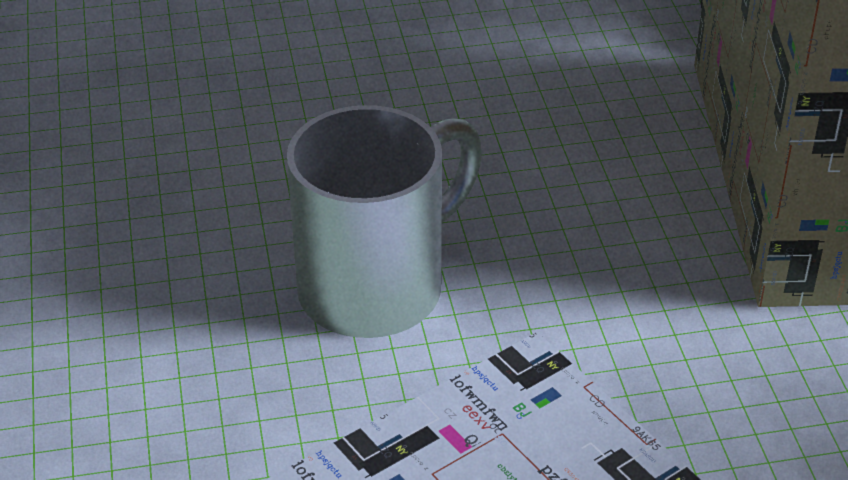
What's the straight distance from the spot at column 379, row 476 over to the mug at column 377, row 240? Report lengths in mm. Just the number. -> 101
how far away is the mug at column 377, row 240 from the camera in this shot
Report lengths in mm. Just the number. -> 699
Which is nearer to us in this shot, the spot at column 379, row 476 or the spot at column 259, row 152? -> spot at column 379, row 476
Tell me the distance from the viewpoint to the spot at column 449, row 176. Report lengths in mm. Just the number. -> 824
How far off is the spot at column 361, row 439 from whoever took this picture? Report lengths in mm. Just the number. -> 692
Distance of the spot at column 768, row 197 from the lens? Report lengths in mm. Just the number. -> 725
